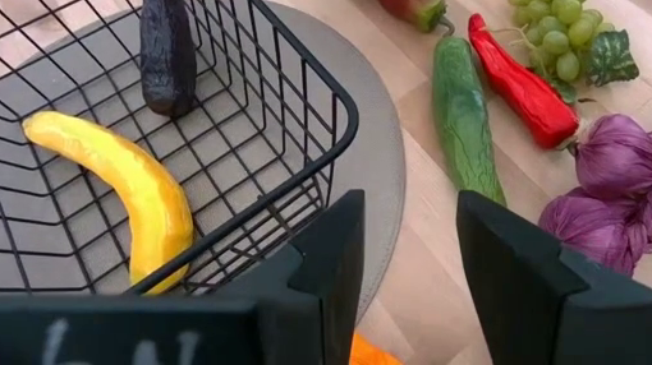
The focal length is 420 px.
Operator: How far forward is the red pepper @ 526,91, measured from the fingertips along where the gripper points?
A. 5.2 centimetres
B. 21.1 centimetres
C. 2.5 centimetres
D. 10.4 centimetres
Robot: B
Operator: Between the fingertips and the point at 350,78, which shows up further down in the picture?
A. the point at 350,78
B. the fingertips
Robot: B
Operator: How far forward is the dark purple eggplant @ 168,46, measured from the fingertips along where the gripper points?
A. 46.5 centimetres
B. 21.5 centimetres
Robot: B
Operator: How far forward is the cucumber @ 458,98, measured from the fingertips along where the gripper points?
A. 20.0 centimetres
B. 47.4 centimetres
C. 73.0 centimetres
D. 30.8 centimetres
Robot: A
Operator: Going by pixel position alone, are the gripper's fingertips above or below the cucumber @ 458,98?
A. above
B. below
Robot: B
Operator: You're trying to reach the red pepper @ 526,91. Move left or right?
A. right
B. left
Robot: A
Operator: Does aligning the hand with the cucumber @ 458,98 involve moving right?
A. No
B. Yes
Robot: B
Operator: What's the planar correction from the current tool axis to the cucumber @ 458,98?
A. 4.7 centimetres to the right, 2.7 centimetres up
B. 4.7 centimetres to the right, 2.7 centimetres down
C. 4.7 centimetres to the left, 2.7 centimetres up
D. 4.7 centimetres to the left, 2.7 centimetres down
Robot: B
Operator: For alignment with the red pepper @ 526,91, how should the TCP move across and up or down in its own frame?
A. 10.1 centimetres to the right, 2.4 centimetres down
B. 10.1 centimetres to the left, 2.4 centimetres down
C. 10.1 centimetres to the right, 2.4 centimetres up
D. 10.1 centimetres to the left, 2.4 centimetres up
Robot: A
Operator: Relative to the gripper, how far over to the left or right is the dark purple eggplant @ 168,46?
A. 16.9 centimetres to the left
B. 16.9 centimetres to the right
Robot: A
